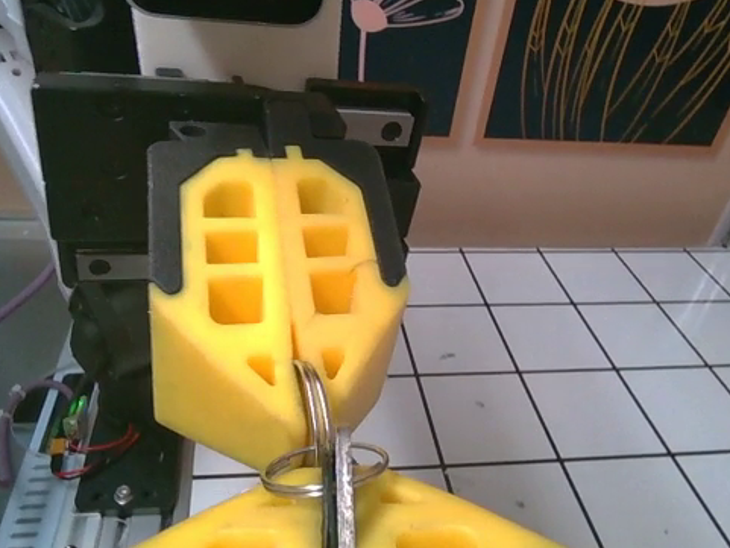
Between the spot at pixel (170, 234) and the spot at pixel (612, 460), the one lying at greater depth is the spot at pixel (612, 460).
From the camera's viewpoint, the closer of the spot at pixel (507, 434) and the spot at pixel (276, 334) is the spot at pixel (276, 334).
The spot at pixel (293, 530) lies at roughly 7.0 cm from the camera.
